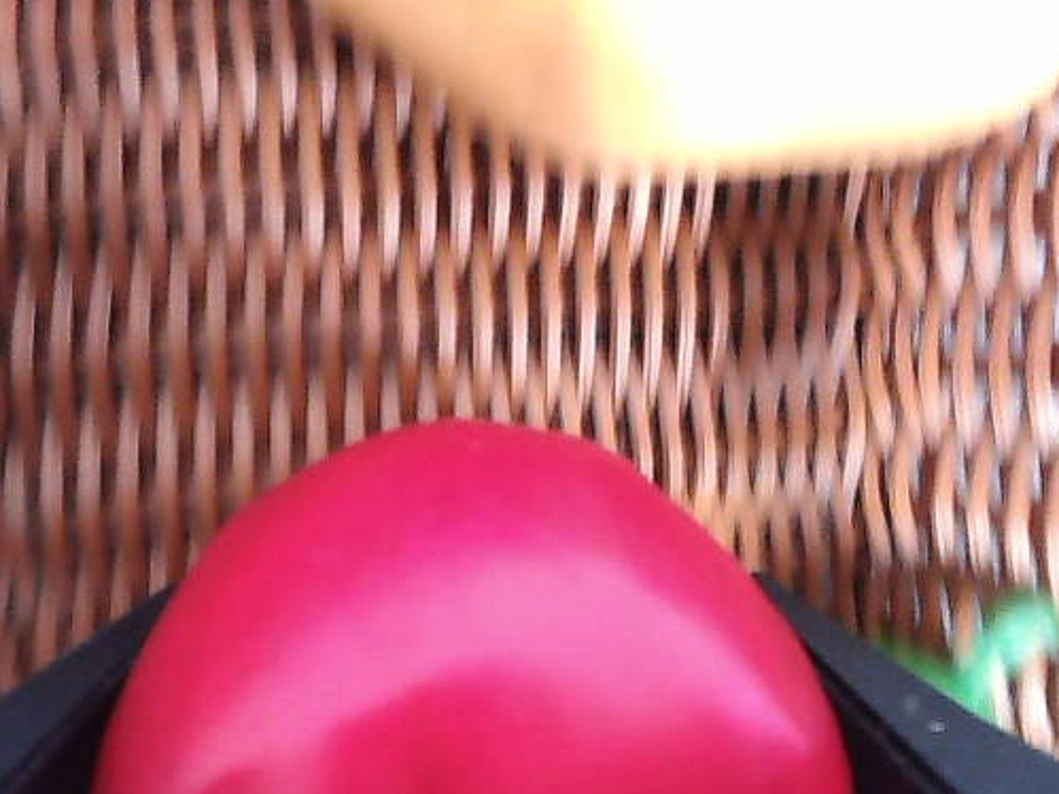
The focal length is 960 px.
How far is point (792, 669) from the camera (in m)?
0.082
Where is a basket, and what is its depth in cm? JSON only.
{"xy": [132, 243], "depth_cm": 13.6}
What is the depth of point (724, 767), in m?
0.073
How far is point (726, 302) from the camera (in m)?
0.147
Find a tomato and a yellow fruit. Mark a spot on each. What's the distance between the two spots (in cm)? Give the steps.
Tomato: pixel (463, 652), depth ≈ 7.2 cm
Yellow fruit: pixel (718, 15), depth ≈ 8.6 cm
Gap in the image plane ≈ 5.7 cm
Depth gap = 8.6 - 7.2 = 1.4 cm
Distance = √(gap in the image plane² + depth gap²) = √(5.7² + 1.4²) = 5.9 cm
